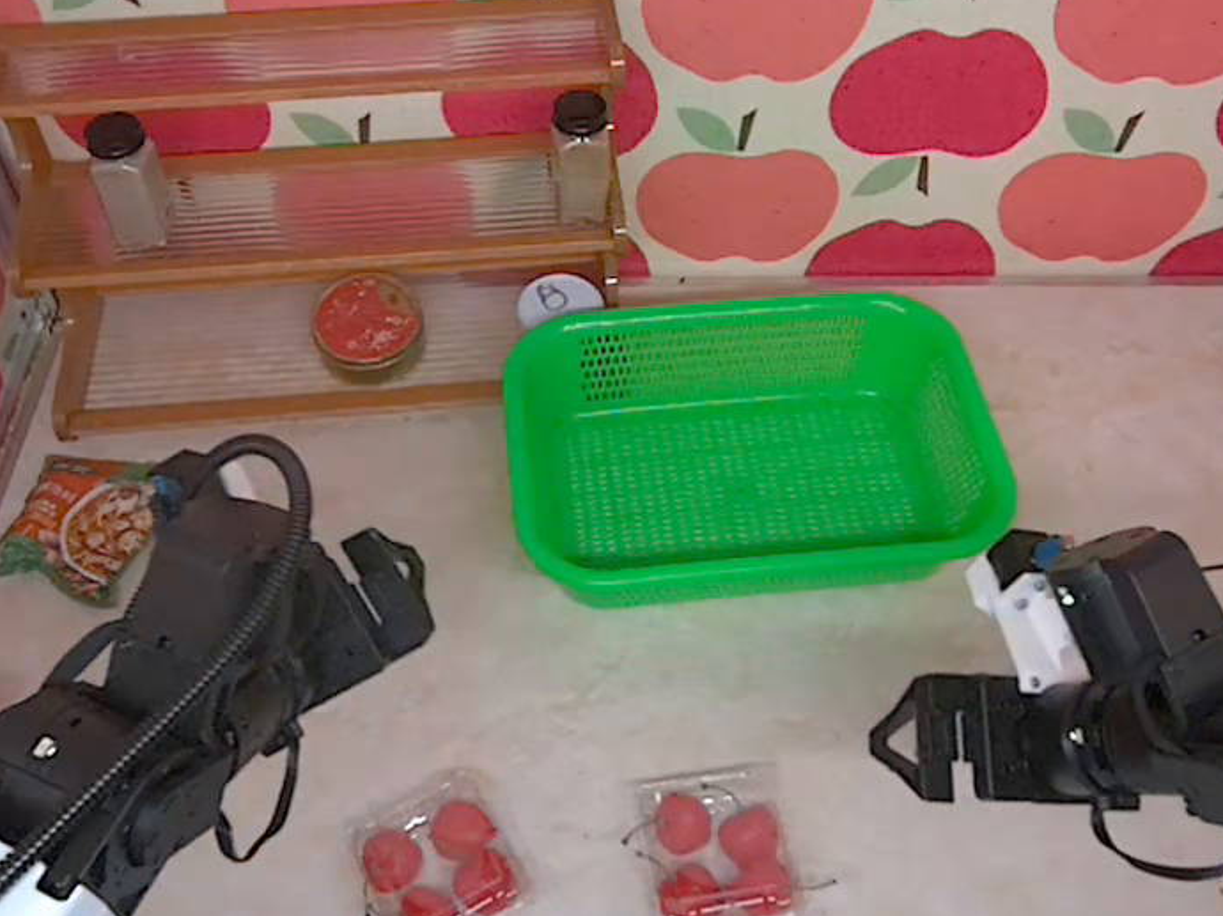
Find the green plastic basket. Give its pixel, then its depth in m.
(663, 454), 1.110 m
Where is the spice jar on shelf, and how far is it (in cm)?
(582, 165), 101.8 cm
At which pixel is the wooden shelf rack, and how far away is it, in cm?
(247, 215), 116.8 cm
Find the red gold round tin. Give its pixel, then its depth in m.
(367, 323), 1.148 m
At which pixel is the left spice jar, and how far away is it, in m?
(128, 178), 0.989 m
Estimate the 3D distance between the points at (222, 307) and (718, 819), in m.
0.661
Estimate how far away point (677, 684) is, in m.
0.973
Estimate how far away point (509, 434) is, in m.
1.013
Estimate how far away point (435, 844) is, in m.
0.876
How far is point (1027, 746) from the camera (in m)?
0.684
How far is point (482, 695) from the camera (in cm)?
96.3
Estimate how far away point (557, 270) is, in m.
1.145
